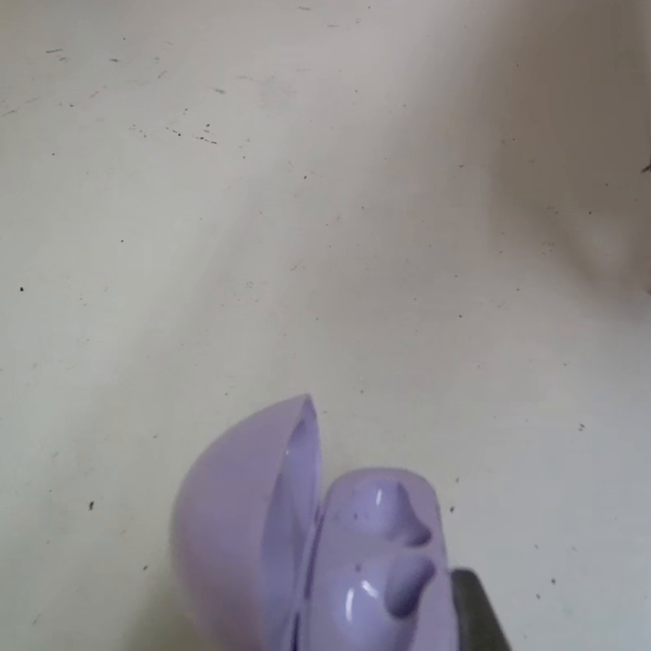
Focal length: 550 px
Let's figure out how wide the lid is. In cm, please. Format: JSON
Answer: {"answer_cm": 2.0}
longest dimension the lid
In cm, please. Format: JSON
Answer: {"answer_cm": 3.3}
